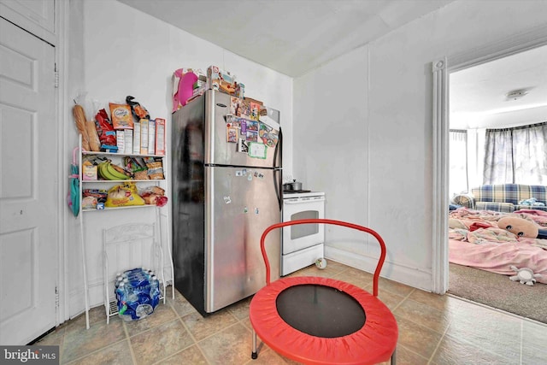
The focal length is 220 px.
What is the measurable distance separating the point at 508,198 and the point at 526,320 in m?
4.34

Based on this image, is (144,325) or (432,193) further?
(432,193)

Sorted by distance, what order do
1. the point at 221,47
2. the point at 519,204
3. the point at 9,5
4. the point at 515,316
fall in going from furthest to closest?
the point at 519,204, the point at 221,47, the point at 515,316, the point at 9,5

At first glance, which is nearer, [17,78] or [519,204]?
[17,78]

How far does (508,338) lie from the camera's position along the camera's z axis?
4.92 ft

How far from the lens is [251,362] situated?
1310mm

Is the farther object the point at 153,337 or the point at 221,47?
the point at 221,47

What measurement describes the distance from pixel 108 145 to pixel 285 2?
196cm

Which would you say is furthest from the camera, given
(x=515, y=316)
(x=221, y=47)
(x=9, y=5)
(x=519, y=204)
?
(x=519, y=204)

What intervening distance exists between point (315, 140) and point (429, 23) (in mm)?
1686

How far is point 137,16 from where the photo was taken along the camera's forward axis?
2.05 metres

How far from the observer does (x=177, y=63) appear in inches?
91.2

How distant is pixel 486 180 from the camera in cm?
523

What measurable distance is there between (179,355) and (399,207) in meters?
2.35

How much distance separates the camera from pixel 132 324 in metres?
1.65

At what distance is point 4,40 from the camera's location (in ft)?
4.35

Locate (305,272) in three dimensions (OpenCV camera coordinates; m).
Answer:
(0.38, 1.07, 2.60)

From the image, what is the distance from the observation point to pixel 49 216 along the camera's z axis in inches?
61.6

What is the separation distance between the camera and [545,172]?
4.50 m

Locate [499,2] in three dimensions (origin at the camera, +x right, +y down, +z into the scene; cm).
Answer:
(185, -147, 178)

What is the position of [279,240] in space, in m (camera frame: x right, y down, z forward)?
(0.06, 0.60, 2.24)

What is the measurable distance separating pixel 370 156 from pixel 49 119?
2962 mm

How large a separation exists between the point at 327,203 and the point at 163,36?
2703 millimetres
